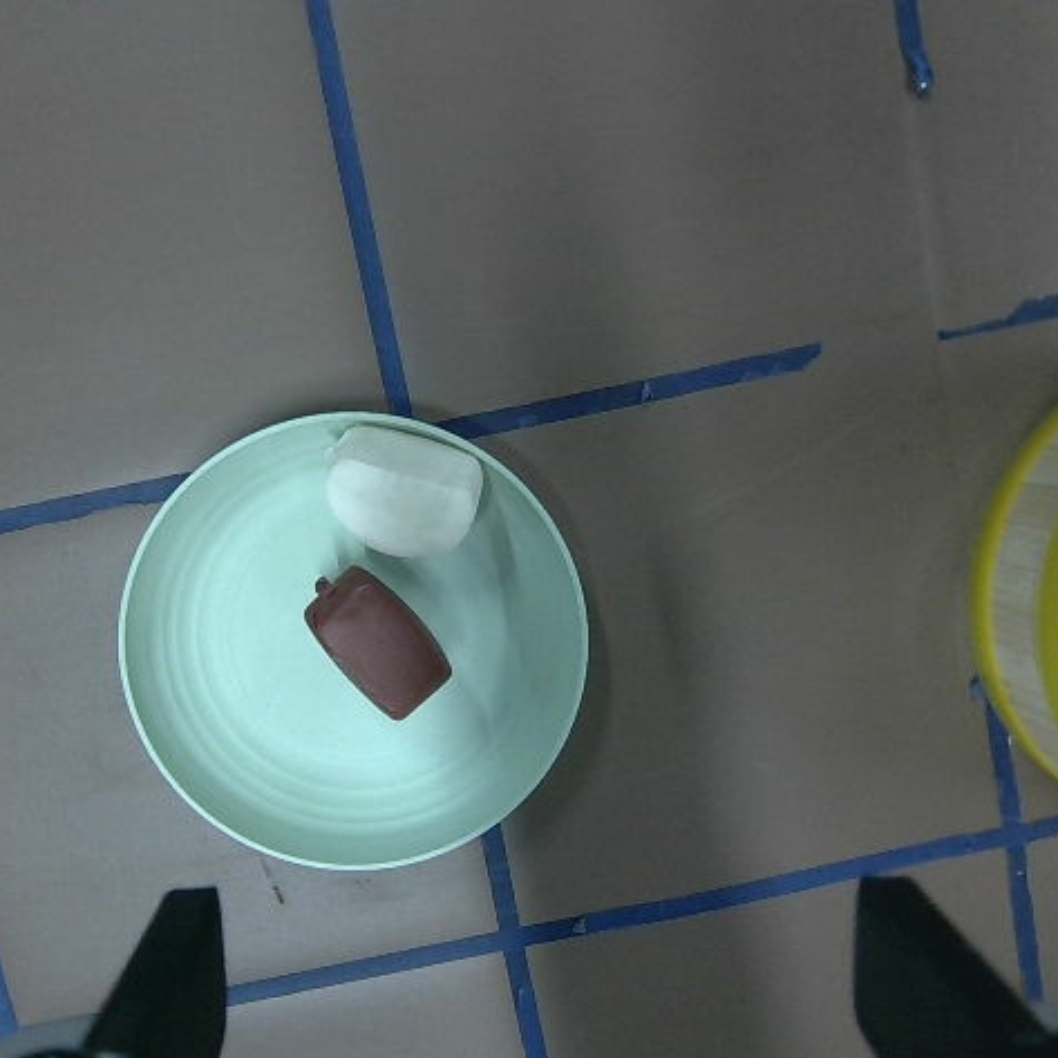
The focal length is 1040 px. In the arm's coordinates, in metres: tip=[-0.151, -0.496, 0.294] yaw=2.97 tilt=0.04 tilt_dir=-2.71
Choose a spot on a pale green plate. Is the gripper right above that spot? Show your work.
Pale green plate: at (253, 725)
Where the gripper would land: (462, 608)
Gap right in the image ~ -0.095 m
Gap up in the image ~ -0.051 m
Image right, in the arm's axes = (cos(yaw), sin(yaw)) = (cos(2.97), sin(2.97)) = (-0.985, 0.171)
Image up, in the arm's axes = (-sin(yaw), cos(yaw)) = (-0.171, -0.985)
Move = gap right * image right + gap up * image up = -0.095 * (-0.985, 0.171) + (-0.051) * (-0.171, -0.985) = (0.102, 0.034) m
Goal = tip + move = (-0.151, -0.496) + (0.102, 0.034) = (-0.049, -0.462) m
Distance to move = sqrt(0.102**2 + 0.034**2) = 0.108 m
Lined up (within 0.02 m)? 0.108 >= 0.02, so no
